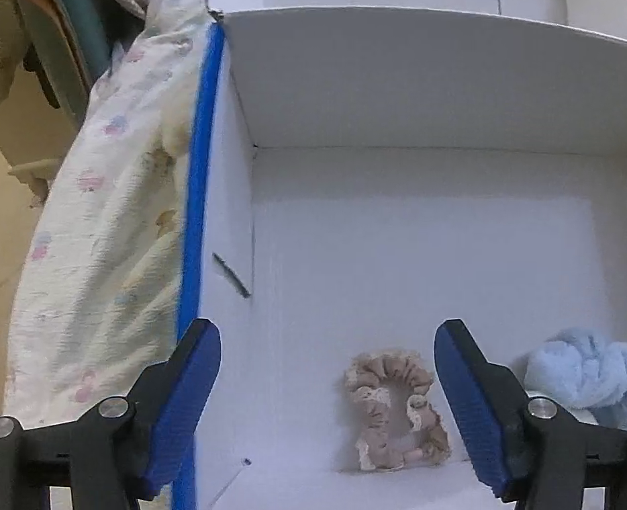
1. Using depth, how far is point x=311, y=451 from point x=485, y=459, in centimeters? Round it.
18 cm
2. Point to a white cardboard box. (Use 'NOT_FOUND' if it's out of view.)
x=440, y=95
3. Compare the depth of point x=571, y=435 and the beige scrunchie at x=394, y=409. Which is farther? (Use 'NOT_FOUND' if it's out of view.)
the beige scrunchie at x=394, y=409
